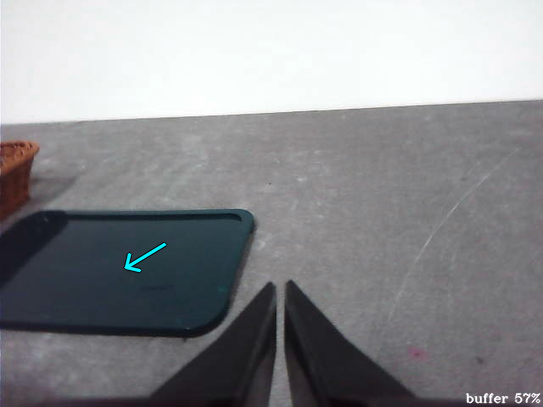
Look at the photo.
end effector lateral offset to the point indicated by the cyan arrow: left: 138 mm
